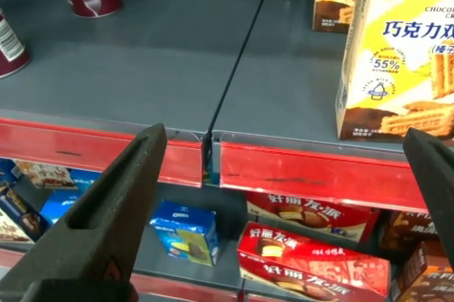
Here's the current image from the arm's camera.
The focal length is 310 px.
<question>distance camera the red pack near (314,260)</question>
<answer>50.4 cm</answer>
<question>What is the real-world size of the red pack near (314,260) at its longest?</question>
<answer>24.3 cm</answer>
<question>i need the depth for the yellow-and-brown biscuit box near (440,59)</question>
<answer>19.5 cm</answer>
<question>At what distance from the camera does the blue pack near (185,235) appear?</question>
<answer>54.7 cm</answer>
